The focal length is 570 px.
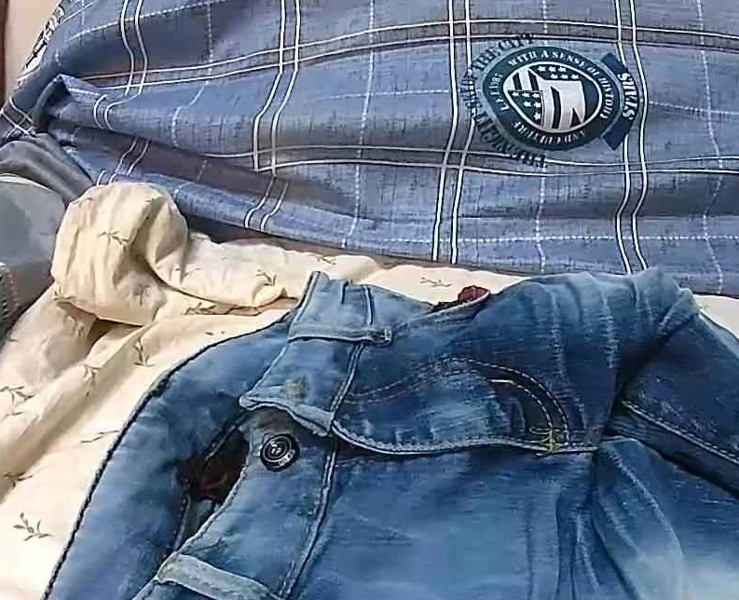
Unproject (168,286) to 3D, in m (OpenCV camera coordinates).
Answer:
(-0.153, -0.017, 0.419)

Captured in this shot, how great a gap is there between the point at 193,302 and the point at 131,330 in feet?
0.17

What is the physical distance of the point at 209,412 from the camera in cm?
24.4

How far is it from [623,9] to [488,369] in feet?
1.48

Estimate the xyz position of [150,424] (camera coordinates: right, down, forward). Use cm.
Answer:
(-9.1, 4.6, 21.9)

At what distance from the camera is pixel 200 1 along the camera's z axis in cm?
50.0

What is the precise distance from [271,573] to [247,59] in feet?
1.63

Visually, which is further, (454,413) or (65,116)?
(65,116)

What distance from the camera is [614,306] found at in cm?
23.3

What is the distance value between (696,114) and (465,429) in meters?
0.43

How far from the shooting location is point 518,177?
480 millimetres

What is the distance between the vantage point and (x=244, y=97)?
1.638ft

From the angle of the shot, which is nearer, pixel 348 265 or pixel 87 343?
pixel 87 343

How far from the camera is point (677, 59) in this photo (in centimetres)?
47.2

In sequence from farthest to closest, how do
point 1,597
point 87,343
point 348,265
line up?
point 348,265 → point 87,343 → point 1,597

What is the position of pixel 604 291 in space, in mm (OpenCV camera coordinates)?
(103, -7, 240)

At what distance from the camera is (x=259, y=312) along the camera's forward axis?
0.42 metres

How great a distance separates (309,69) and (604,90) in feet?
0.88

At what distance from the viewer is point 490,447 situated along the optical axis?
0.22m

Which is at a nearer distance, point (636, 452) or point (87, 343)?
point (636, 452)

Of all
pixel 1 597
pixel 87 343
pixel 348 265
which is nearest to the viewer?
pixel 1 597

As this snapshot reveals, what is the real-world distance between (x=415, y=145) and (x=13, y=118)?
433 millimetres

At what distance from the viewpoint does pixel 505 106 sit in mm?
472
